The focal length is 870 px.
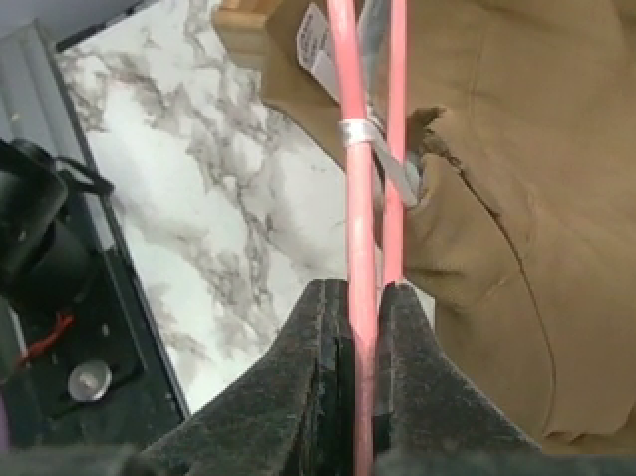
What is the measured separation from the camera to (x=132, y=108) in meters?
0.730

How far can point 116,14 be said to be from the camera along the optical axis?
848 millimetres

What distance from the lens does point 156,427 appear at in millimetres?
576

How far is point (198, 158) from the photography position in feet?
2.235

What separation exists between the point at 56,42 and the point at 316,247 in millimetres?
384

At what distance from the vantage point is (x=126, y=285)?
635 mm

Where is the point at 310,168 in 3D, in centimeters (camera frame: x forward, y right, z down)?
(64.6, -0.5, -5.2)

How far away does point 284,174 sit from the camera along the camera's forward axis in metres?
0.650

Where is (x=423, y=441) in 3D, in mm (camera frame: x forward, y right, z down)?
(80, 10, 19)

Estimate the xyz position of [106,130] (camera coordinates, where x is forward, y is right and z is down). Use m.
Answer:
(0.724, -0.171, -0.089)

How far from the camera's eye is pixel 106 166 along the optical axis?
2.315 ft

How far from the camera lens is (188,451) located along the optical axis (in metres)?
0.080

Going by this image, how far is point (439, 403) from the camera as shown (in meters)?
0.091

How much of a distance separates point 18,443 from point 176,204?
196mm
